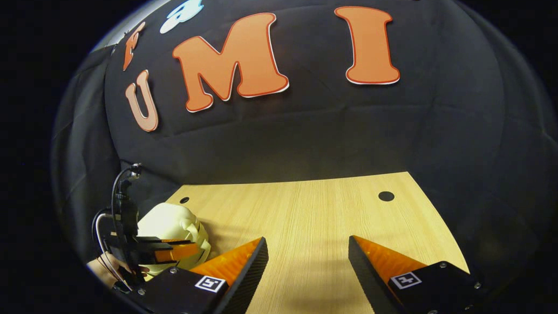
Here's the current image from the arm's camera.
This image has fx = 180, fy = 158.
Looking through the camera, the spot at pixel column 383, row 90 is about 399 millimetres away.
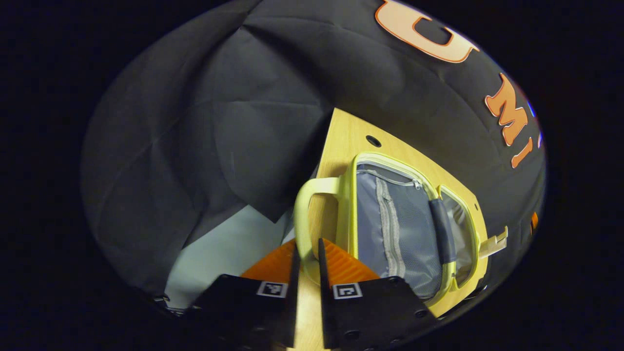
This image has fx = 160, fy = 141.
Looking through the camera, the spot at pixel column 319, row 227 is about 157 millimetres away.
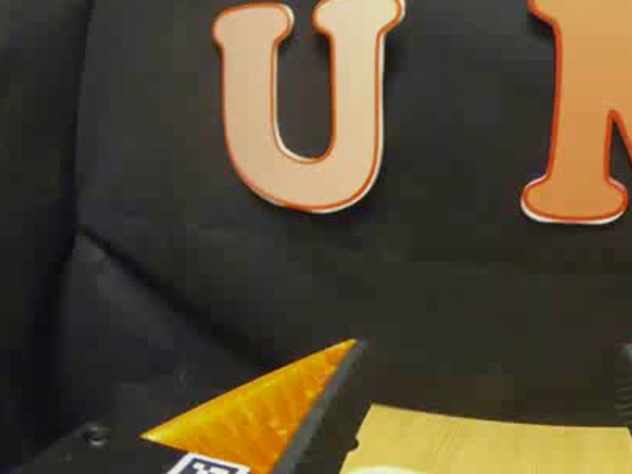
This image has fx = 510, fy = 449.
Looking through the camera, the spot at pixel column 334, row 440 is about 124 millimetres away.
